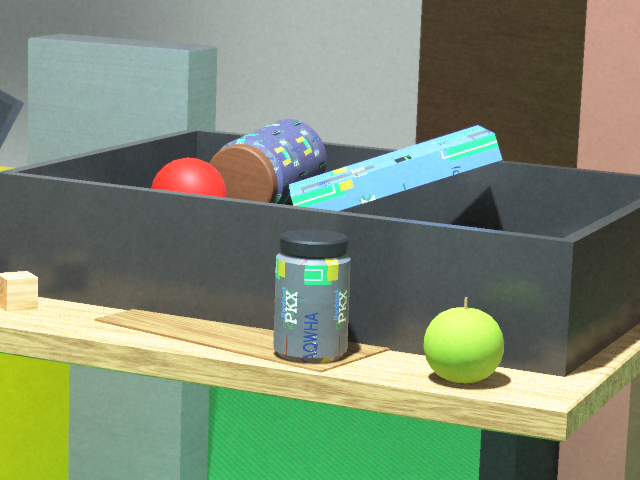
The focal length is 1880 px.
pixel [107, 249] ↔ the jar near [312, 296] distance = 0.28 m
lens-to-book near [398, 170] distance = 1.85 m
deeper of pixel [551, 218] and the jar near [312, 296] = pixel [551, 218]
